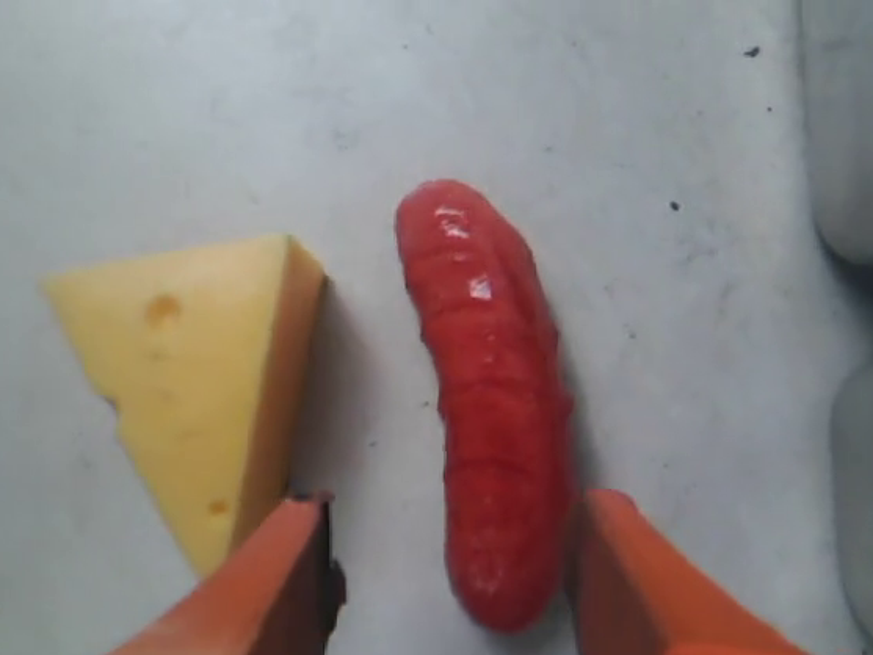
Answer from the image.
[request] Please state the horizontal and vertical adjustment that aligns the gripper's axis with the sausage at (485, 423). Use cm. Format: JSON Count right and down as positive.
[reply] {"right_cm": 0.6, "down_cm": -0.3}
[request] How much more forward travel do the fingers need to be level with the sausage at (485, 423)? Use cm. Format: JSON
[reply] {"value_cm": 3.6}
